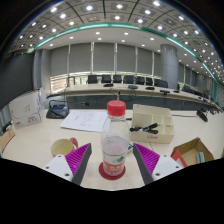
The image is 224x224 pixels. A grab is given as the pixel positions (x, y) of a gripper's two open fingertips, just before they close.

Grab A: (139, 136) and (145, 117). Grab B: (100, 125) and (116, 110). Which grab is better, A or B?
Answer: B

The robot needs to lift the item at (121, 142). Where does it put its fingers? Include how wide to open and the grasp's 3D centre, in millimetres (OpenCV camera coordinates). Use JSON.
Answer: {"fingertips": [[94, 118], [138, 121]], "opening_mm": 81, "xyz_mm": [7, 15, 155]}

